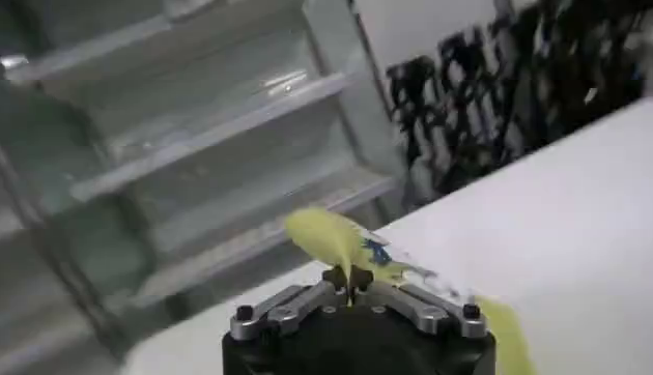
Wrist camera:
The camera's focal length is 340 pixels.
Depth estimate for the white table at pixel (x=554, y=221), please. (Unit: m) It's roughly 0.48 meters from the lens.
